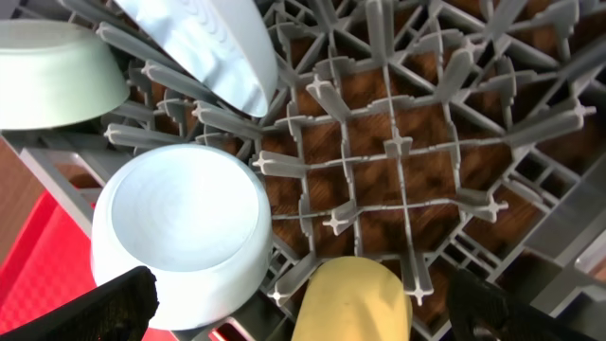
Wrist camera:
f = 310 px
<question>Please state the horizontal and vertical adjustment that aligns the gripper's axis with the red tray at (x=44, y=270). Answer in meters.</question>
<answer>You'd move 0.297 meters left and 0.182 meters down.</answer>
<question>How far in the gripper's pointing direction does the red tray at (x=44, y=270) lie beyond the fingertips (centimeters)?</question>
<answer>Around 19.8 centimeters forward.</answer>
